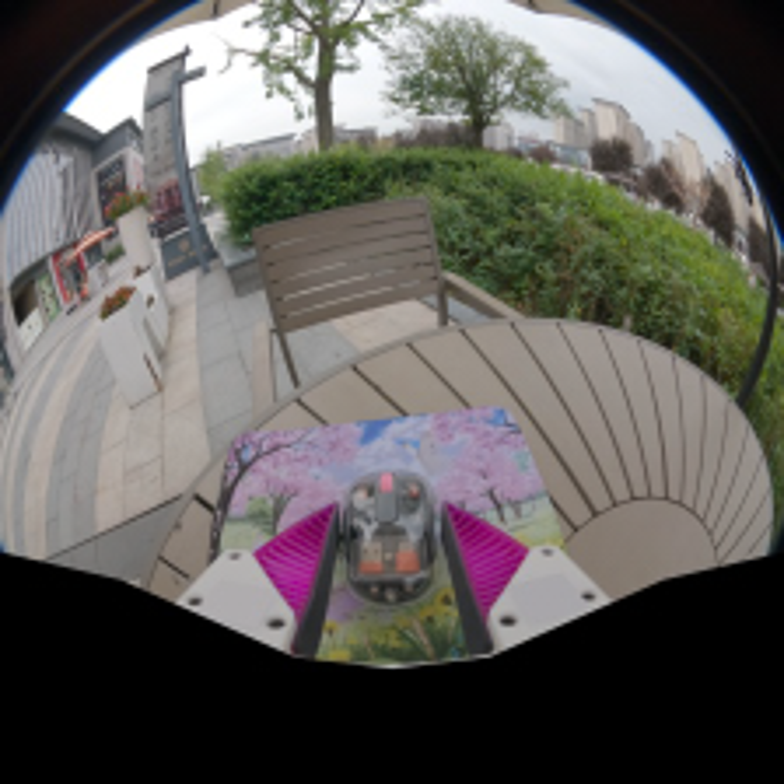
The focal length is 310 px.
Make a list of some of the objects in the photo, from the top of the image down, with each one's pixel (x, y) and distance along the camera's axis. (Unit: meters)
brown slatted chair: [344, 260]; 0.764 m
white planter: [145, 285]; 1.862 m
cherry blossom mouse pad: [481, 463]; 0.243 m
green tree: [260, 512]; 0.215 m

